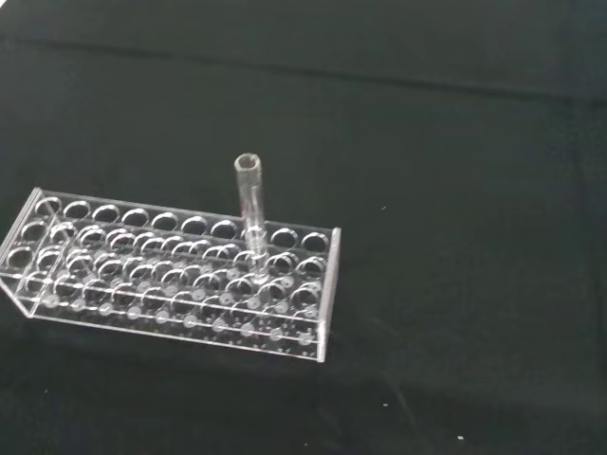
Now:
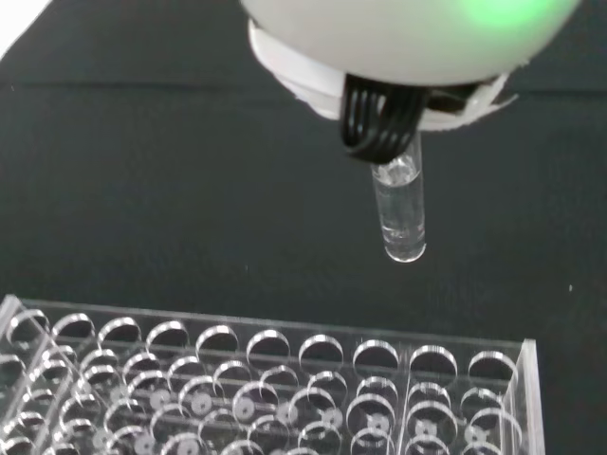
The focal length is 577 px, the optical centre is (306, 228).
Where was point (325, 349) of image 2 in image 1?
[227, 229]
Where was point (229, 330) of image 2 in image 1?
[171, 215]
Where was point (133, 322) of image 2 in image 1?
[114, 208]
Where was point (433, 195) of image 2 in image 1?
[318, 144]
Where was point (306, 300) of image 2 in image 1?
[225, 207]
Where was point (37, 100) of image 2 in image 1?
[35, 48]
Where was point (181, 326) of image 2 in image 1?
[143, 211]
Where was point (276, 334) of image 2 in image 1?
[199, 218]
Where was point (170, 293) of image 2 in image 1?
[134, 197]
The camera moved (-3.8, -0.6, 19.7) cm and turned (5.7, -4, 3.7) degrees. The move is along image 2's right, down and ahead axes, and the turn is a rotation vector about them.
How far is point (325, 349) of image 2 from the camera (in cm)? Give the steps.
Same point in image 1: (227, 229)
Lens distortion: small
Corrected for the turn = (227, 229) rotated by (-5.7, 4, -3.7) degrees = (269, 290)
Disparity in y = 290 - 349 = -59 px
Pixels from centre = 290 - 228 = 62 px
Depth = (focal length · move down - pixels from centre · move ahead) / disparity = (577 · (-0.6) - 62 · 19.7) / (-59) = (-346.2 - 1221.4) / (-59) = -1567.6 / (-59) = 26.6 cm
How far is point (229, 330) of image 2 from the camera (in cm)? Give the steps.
Same point in image 1: (171, 215)
Lens distortion: small
Corrected for the turn = (171, 215) rotated by (-5.7, 4, -3.7) degrees = (214, 280)
Disparity in y = 280 - 330 = -50 px
Pixels from centre = 280 - 228 = 52 px
Depth = (focal length · move down - pixels from centre · move ahead) / disparity = (577 · (-0.6) - 52 · 19.7) / (-50) = (-346.2 - 1024.4) / (-50) = -1370.6 / (-50) = 27.4 cm
